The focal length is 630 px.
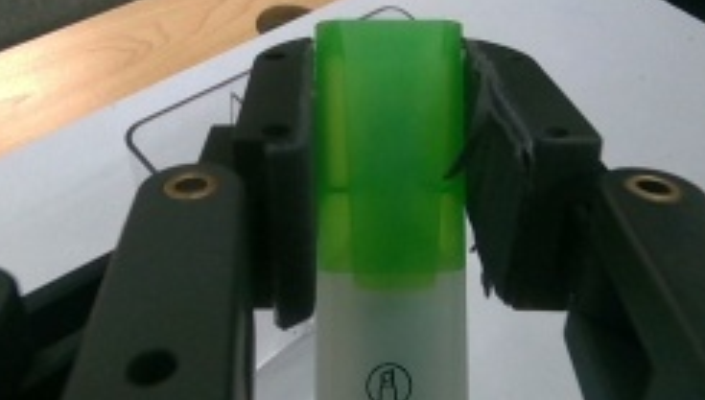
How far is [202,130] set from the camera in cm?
33.7

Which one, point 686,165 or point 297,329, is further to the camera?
point 686,165

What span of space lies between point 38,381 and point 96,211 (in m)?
0.250

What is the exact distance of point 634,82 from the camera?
1.367 feet

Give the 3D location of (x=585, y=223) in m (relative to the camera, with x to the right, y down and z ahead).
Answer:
(0.030, 0.003, 0.081)

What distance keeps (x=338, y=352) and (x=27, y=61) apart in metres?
0.358

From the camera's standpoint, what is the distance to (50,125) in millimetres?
347

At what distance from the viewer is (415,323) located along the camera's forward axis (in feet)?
0.311

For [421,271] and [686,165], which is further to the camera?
[686,165]

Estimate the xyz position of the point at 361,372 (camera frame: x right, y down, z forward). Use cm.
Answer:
(0.1, 2.6, 9.7)

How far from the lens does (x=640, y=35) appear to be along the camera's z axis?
45.1 cm

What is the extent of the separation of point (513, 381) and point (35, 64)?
0.324m

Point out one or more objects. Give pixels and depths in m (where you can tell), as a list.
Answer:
- highlighter (392,240): 0.096 m
- clear organizer (168,133)

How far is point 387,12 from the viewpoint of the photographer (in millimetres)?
424

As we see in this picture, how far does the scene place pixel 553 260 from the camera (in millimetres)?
85

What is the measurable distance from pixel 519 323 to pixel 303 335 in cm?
9.9

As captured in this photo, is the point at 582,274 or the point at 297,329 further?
the point at 297,329

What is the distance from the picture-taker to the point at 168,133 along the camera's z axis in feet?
1.088
